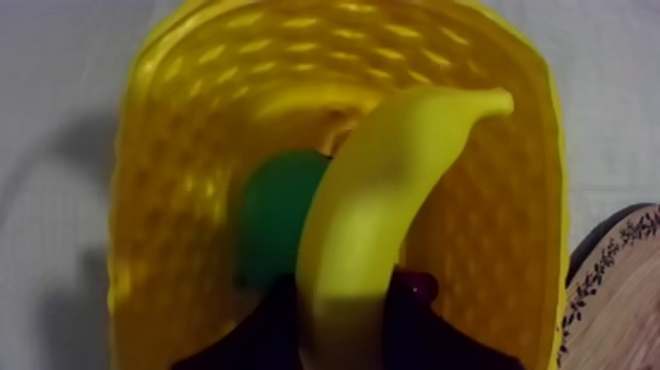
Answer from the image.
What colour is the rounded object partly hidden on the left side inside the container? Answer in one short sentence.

It is green.

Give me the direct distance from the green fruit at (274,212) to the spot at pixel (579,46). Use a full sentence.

The distance from the green fruit at (274,212) to the spot at pixel (579,46) is 31.8 centimeters.

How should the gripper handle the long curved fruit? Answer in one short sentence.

Grip it gently around its middle and lift it straight up so it clears the sides of the container.

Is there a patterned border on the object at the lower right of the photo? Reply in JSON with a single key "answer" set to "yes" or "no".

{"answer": "yes"}

